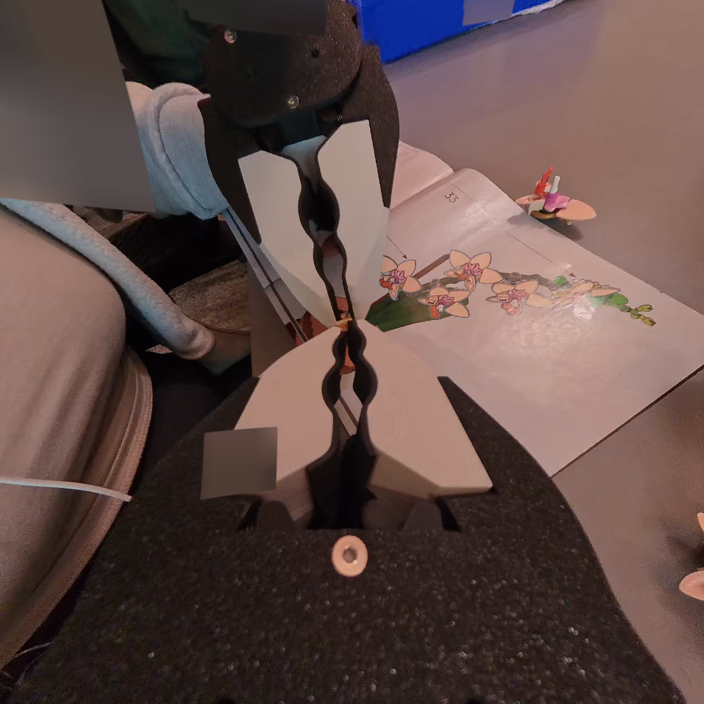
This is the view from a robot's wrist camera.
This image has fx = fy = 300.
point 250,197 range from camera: 14.0 cm
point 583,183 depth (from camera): 20.0 cm
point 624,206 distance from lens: 18.4 cm
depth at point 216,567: 4.7 cm
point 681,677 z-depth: 9.4 cm
